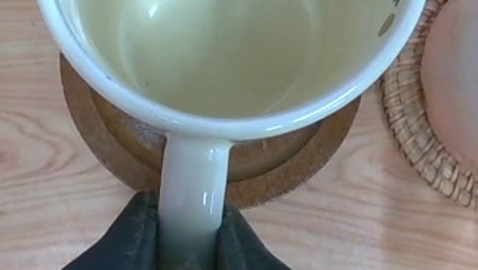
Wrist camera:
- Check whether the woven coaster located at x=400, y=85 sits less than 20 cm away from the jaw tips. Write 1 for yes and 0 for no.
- 1
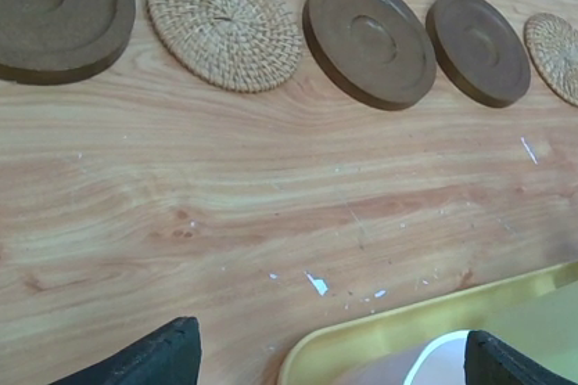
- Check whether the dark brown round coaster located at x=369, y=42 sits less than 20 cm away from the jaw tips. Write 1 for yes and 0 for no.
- 0
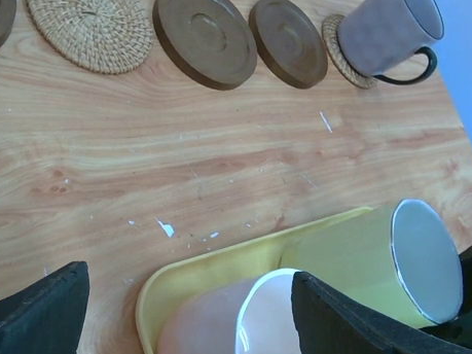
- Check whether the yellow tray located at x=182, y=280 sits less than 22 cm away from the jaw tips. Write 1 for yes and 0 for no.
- 1
